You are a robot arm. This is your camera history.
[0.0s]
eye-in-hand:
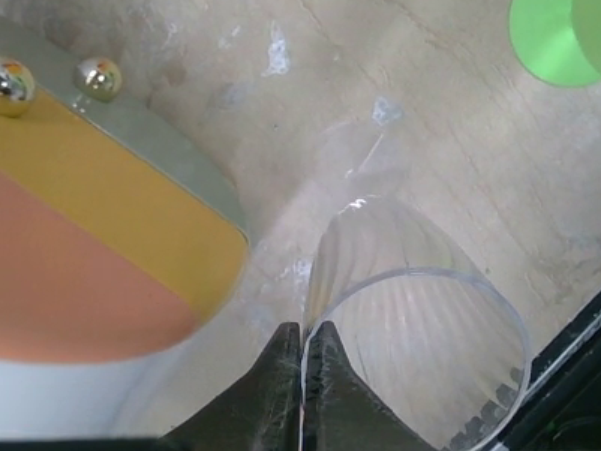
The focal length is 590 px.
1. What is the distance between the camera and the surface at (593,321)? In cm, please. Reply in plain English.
36.5 centimetres from the camera.
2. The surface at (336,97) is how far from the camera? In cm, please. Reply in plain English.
It's about 34.7 centimetres away.
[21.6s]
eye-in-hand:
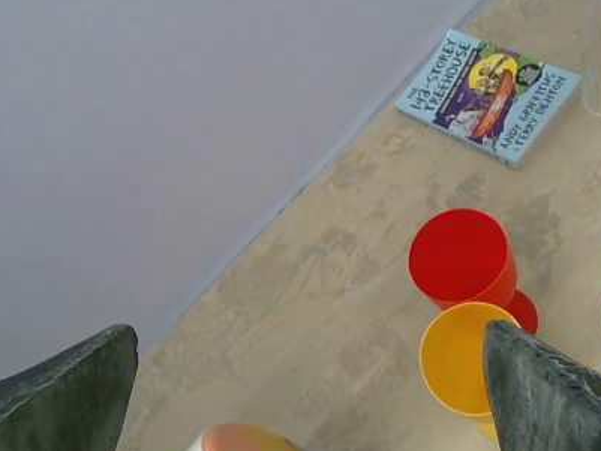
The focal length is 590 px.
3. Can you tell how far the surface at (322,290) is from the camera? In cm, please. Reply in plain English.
That's 70.9 centimetres.
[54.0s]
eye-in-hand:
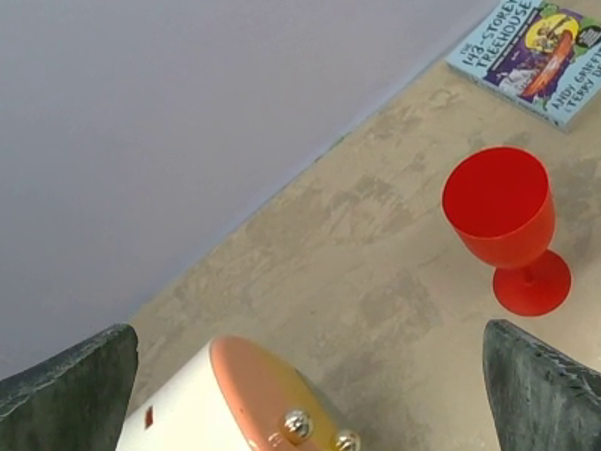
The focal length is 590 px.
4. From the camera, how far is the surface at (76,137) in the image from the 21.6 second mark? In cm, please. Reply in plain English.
It's about 60.9 centimetres away.
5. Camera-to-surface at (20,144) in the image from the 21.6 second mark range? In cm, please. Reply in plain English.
The camera is 58.2 centimetres from the surface at (20,144) in the image from the 21.6 second mark.
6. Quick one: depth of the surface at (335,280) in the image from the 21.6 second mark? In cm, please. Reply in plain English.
The depth is 70.6 centimetres.
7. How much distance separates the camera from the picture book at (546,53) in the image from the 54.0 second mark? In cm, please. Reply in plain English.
Close to 67.2 centimetres.
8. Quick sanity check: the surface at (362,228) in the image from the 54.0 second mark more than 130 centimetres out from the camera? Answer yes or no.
No
